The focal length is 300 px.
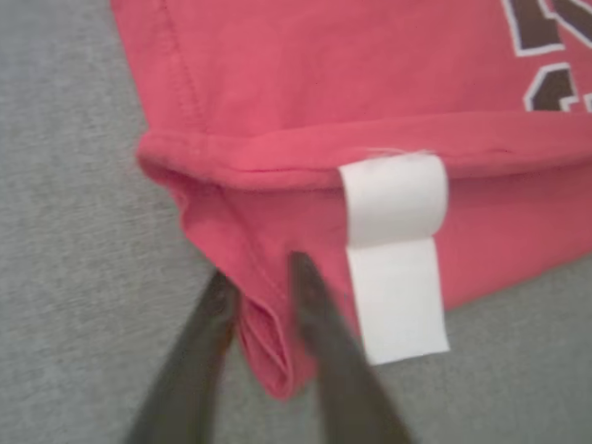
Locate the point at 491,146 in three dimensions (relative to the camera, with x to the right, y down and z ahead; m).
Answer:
(0.058, -0.023, 0.096)

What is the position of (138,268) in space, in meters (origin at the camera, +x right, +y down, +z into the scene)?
(-0.049, 0.015, 0.089)

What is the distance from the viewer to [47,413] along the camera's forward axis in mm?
80

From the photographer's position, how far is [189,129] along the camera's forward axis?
9.3 cm

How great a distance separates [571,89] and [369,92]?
8.9 cm

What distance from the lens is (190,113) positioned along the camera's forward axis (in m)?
0.094

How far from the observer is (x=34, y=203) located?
8.4 cm

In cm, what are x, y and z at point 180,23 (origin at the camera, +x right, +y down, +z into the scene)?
(-3.7, -6.5, 9.6)

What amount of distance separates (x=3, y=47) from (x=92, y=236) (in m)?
0.069

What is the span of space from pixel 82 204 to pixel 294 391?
90 millimetres

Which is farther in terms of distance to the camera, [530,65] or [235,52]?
[530,65]

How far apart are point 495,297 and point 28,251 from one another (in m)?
0.164

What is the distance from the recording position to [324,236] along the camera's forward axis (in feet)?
0.325

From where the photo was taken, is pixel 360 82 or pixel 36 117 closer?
pixel 36 117

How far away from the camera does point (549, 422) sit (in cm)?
13.2

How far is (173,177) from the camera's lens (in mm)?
84

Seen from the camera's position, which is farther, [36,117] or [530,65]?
[530,65]

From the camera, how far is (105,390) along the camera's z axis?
3.34 inches

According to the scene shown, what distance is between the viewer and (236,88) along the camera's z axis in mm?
99

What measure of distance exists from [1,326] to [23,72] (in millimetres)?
80

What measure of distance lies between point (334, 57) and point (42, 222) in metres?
0.111
